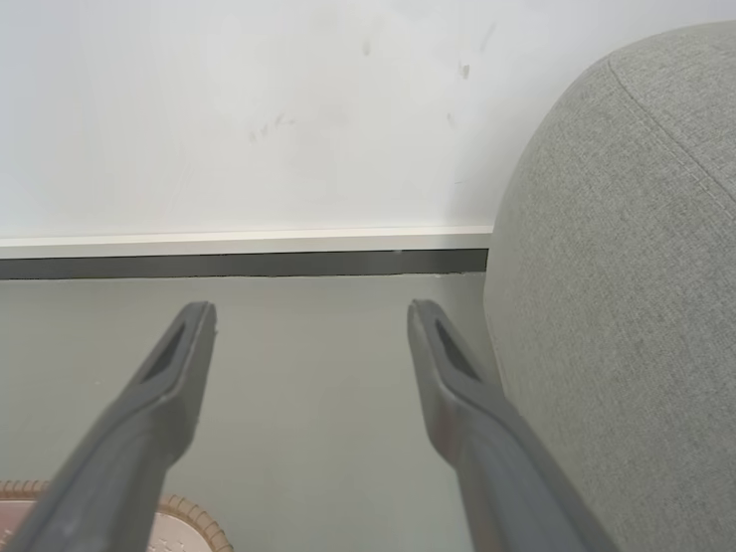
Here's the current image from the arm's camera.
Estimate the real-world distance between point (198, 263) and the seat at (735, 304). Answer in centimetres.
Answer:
55.3 cm
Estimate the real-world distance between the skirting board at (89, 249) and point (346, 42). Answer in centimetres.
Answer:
40.0 cm
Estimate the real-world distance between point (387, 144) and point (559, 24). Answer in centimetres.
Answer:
17.9 cm
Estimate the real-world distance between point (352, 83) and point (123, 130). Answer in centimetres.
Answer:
24.3 cm
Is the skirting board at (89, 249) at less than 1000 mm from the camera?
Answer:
Yes
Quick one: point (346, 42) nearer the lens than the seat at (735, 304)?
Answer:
No
